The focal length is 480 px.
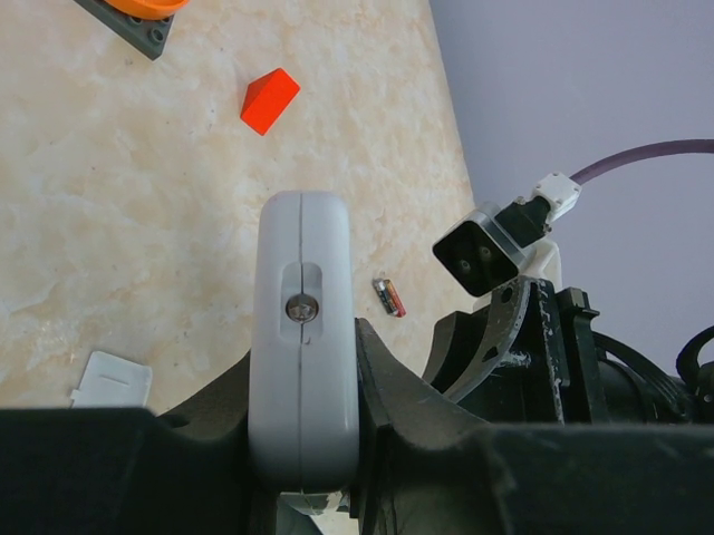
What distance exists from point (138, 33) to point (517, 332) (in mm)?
278

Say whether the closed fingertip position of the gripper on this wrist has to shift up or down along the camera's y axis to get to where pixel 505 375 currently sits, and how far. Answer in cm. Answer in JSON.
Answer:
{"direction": "down", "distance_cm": 2.5}

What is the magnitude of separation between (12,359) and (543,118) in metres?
0.731

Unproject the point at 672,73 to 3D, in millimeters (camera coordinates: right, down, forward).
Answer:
(404, -251, 647)

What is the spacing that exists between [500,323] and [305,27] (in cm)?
36.4

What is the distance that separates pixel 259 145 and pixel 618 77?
55.1cm

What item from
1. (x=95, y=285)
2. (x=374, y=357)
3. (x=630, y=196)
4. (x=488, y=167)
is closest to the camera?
(x=374, y=357)

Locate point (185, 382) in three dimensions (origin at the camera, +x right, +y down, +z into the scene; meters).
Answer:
(-0.106, 0.072, 0.291)

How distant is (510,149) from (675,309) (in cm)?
32.5

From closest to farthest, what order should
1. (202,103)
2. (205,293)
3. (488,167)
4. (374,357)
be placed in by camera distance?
1. (374,357)
2. (205,293)
3. (202,103)
4. (488,167)

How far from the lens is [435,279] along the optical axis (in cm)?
60.8

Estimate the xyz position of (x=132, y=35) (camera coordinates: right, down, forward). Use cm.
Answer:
(-13.9, -14.4, 28.5)

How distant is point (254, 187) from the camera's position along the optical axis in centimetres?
36.6

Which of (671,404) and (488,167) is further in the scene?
(488,167)

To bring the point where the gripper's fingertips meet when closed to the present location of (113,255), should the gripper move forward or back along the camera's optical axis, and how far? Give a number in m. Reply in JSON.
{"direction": "forward", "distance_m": 0.114}

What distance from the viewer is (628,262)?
28.35 inches

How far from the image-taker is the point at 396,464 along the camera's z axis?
0.231 ft

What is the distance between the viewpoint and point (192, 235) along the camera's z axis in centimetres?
31.1

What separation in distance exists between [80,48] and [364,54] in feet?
1.123

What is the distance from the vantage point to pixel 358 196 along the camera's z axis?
0.485m

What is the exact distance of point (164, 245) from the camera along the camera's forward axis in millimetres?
292

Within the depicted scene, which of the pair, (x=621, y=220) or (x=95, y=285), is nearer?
(x=95, y=285)

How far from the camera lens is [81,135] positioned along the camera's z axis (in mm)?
256

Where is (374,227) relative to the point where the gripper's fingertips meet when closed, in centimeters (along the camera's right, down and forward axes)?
(2.8, -6.0, 35.3)

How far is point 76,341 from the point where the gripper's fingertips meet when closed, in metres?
0.163

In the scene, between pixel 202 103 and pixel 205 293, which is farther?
pixel 202 103

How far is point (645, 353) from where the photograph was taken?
73.6cm
